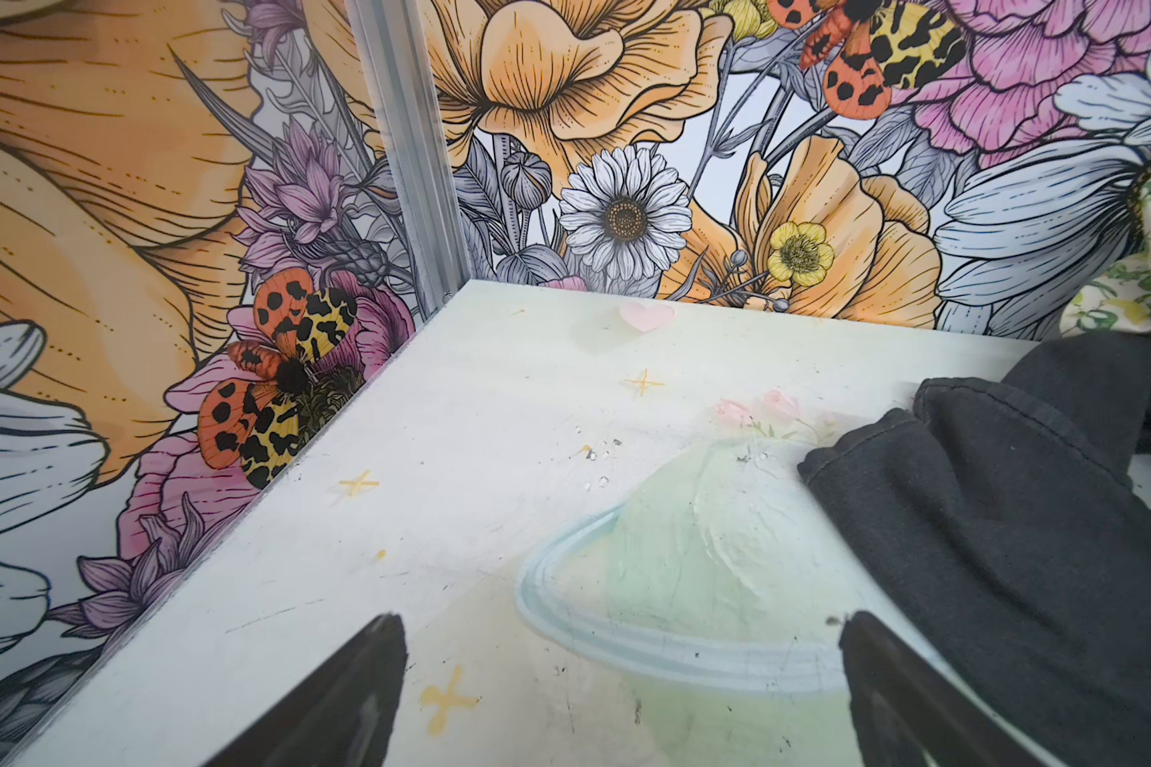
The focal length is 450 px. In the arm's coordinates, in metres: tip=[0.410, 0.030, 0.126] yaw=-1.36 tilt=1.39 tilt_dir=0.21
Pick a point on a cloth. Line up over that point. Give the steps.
Cloth: pixel (1097, 619)
Spot straight below the gripper: below the picture
Offset right in the picture ≈ 0.203 m
Offset up in the picture ≈ 0.051 m
Picture right, in the arm's axes = (cos(yaw), sin(yaw)) = (cos(-1.36), sin(-1.36)) = (0.209, -0.978)
Picture up, in the arm's axes = (-sin(yaw), cos(yaw)) = (0.978, 0.209)
Move = offset right × picture right + offset up × picture up = 0.203 × (0.209, -0.978) + 0.051 × (0.978, 0.209) = (0.092, -0.188) m
Goal = tip + move = (0.410, 0.030) + (0.092, -0.188) = (0.502, -0.158) m
Distance to move = √(0.092² + (-0.188)²) = 0.209 m
Lined up before the move (within 0.02 m)? 0.209 ≥ 0.02, so no
